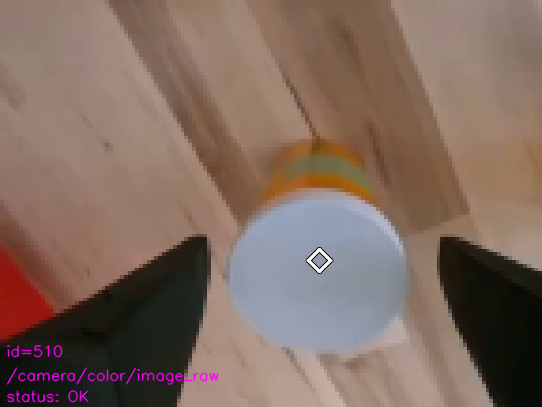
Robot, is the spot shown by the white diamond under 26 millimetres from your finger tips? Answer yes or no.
yes
